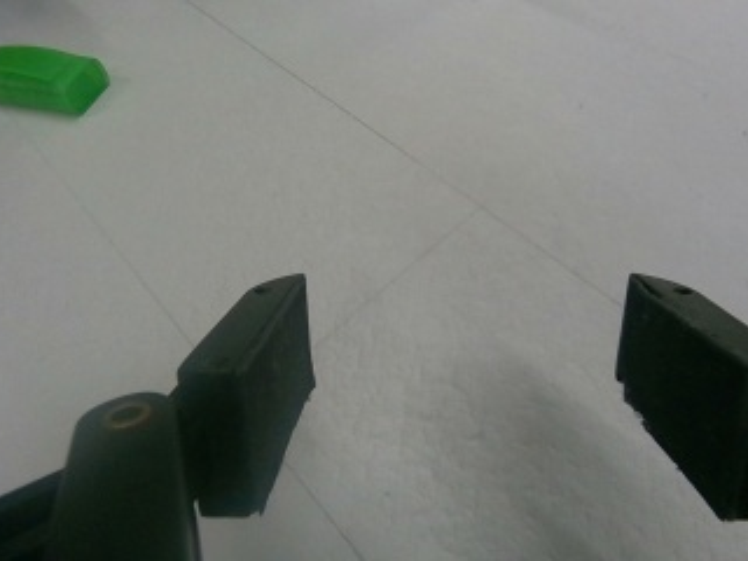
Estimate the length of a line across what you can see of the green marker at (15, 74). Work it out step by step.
Physical size: about 2.2 cm
Opposite edges: (11, 103), (19, 47)
Size in the image = sqrt((19 - 11)^2 + (103 - 47)^2) = 57 px
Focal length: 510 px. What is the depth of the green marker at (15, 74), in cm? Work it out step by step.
Depth = focal length * physical size / size in the image = 510 * 2.2 / 57 = 19.7 cm
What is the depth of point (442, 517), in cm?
11.8
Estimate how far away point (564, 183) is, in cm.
17.0
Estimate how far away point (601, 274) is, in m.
0.151
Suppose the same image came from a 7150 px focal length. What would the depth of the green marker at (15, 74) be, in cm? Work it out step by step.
Depth = focal length * physical size / size in the image = 7150 * 2.2 / 57 = 276.0 cm
